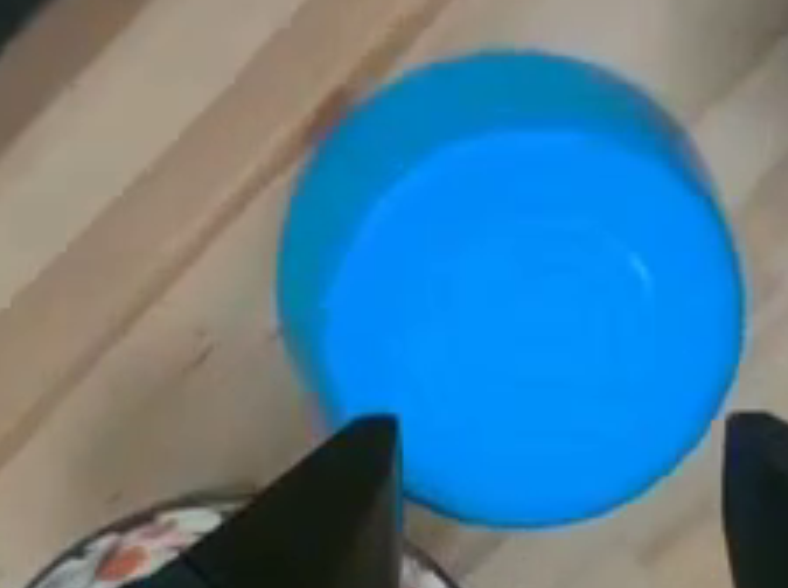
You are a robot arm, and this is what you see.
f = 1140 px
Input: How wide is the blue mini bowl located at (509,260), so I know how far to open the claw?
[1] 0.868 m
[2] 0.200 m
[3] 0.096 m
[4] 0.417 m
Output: [3] 0.096 m
